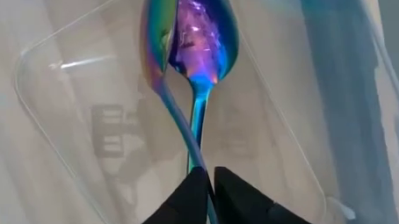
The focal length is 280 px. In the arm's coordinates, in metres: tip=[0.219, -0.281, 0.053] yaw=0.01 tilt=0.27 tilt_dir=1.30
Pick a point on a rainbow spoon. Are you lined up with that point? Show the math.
Rainbow spoon: at (193, 30)
Spot straight below the gripper: (198, 150)
Error right in the picture ≈ -0.007 m
Error up in the picture ≈ 0.056 m
Picture right, in the arm's axes = (cos(yaw), sin(yaw)) = (cos(0.01), sin(0.01)) = (1.000, 0.010)
Picture up, in the arm's axes = (-sin(yaw), cos(yaw)) = (-0.010, 1.000)
Move = error right × picture right + error up × picture up = -0.007 × (1.000, 0.010) + 0.056 × (-0.010, 1.000) = (-0.008, 0.056) m
Target = tip + move = (0.219, -0.281) + (-0.008, 0.056) = (0.211, -0.225) m
Length of the move = √((-0.008)² + 0.056²) = 0.057 m
Lined up (within 0.02 m)? 0.057 ≥ 0.02, so no
